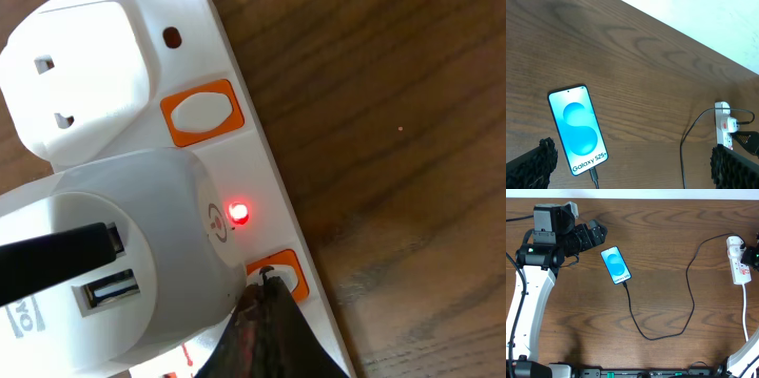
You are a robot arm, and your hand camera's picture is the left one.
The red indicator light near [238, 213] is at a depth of 9.9 centimeters.
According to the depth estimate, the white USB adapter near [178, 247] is 6.9 centimeters from the camera.
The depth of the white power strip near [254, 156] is 10.2 centimeters.
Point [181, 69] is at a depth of 9.9 centimeters.
